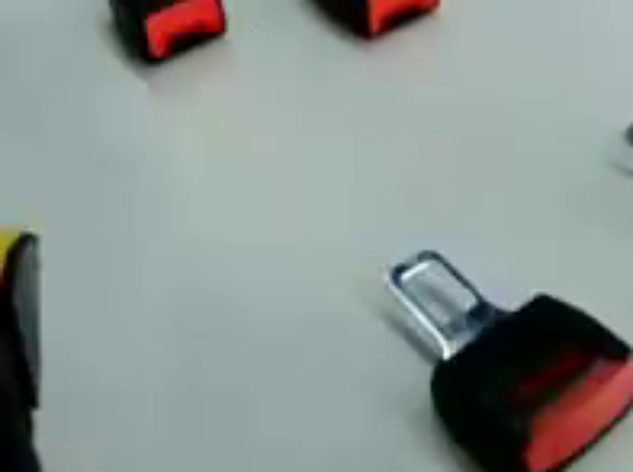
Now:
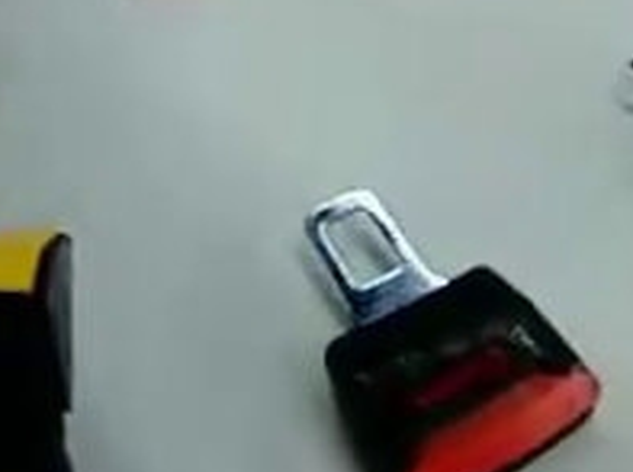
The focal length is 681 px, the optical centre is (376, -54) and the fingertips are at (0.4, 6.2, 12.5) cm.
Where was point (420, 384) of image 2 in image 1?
[514, 386]
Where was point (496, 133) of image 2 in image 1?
[519, 197]
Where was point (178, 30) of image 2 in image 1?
[217, 125]
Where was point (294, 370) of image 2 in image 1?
[388, 400]
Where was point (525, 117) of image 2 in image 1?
[540, 183]
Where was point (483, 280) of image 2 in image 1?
[547, 304]
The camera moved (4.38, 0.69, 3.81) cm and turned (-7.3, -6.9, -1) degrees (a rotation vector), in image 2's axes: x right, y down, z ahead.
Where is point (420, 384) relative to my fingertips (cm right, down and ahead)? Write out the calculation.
Same point in image 1: (514, 386)
Lens distortion: too large to triangulate
Depth ≈ 11.7 cm
Right of the camera ≈ 0.9 cm
Down from the camera ≈ 8.9 cm
Offset = (right, down, depth) − fingertips = (0.9, 8.9, 11.7) − (0.4, 6.2, 12.5) = (0.5, 2.7, -0.8) cm
Between the fingers? no
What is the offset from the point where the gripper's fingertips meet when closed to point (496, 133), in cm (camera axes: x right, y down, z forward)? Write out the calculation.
Same point in image 1: (519, 197)
Lens distortion: large, but it mostly cancels out here
Corrected for the turn = (519, 197) rotated by (7.3, 6.9, 1) degrees = (596, 112)
Disparity in x = 596 − 496 = 100 px
Pixels from centre = 596 − 376 = 220 px
Depth = (focal length × move right − pixels from centre × move ahead) / disparity = (681 × 4.38 − 220 × 3.81) / 100 = (2982.78 − 838.2) / 100 = 2144.58 / 100 = 21.4 cm
Right of the camera ≈ 3.9 cm
Down from the camera ≈ 6.1 cm
Offset = (right, down, depth) − fingertips = (3.9, 6.1, 21.4) − (0.4, 6.2, 12.5) = (3.5, -0.1, 8.9) cm
Between the fingers? no
